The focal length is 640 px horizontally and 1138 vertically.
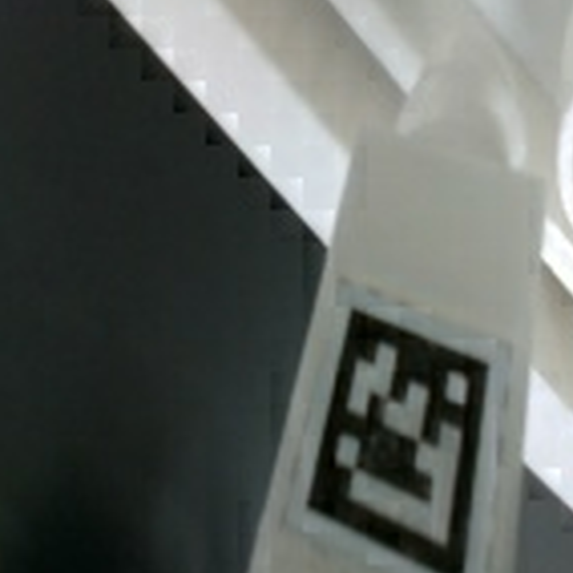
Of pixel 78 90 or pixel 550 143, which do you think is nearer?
pixel 550 143

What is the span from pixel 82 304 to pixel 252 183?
4.07 inches

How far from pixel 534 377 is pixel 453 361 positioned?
106 mm

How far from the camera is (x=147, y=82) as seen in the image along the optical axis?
0.221 metres

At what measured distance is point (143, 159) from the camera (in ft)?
0.775

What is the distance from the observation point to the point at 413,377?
80 mm

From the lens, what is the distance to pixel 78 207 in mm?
260

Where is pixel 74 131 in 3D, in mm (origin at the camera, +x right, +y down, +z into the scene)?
(-79, -32, 242)

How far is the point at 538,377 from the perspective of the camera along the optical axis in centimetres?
17.3

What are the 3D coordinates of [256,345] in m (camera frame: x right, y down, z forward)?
(-0.012, 0.013, 0.258)

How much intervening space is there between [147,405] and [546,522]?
0.178 meters

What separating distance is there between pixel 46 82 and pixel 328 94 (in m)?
0.121

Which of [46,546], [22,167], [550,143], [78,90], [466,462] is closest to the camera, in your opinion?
[466,462]

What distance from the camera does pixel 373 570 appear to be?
7.2 cm

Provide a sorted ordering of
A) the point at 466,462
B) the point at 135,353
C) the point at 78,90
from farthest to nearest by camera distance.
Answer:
the point at 135,353 > the point at 78,90 > the point at 466,462

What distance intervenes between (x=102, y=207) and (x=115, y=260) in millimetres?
16

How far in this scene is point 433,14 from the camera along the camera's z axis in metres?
0.151

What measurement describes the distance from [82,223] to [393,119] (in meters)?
0.143

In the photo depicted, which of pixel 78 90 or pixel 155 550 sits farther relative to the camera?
pixel 155 550

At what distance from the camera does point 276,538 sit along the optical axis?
75 millimetres

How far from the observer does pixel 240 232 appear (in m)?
0.235

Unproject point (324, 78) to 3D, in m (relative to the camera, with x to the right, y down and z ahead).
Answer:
(0.010, -0.031, 0.169)
